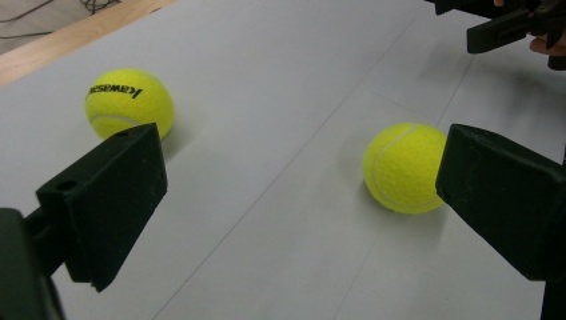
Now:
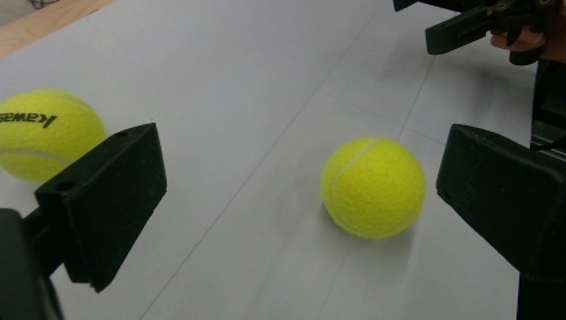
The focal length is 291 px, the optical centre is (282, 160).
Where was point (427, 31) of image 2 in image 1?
[469, 31]
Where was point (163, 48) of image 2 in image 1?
[218, 43]
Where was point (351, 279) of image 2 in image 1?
[386, 249]
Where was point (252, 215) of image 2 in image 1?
[298, 188]
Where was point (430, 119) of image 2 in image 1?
[465, 117]
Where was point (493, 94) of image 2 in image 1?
[529, 97]
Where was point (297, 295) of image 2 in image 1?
[337, 258]
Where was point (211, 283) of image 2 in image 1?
[262, 241]
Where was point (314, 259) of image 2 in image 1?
[353, 229]
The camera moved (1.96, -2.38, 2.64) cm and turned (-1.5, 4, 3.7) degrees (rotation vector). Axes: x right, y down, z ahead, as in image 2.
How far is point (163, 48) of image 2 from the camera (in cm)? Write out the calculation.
Match in image 1: (218, 43)
Lens distortion: small
With the camera's turn undone = (218, 43) rotated by (1.5, -4, -3.7) degrees = (188, 37)
Disparity in x = 188 - 163 = 25 px
Pixels from centre = 188 - 282 = -94 px
Depth = (focal length * move right - pixels from centre * move ahead) / disparity = (291 * 1.96 - (-94) * 2.64) / 25 = (570.36 - (-248.16)) / 25 = 818.52 / 25 = 32.7 cm
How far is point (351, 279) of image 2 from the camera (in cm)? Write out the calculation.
Match in image 1: (386, 249)
Lens distortion: small
With the camera's turn undone = (386, 249) rotated by (1.5, -4, -3.7) degrees = (368, 233)
Disparity in y = 233 - 279 = -46 px
Pixels from centre = 233 - 160 = 73 px
Depth = (focal length * move down - pixels from centre * move ahead) / disparity = (291 * (-2.38) - 73 * 2.64) / (-46) = (-692.58 - 192.72) / (-46) = -885.3 / (-46) = 19.2 cm
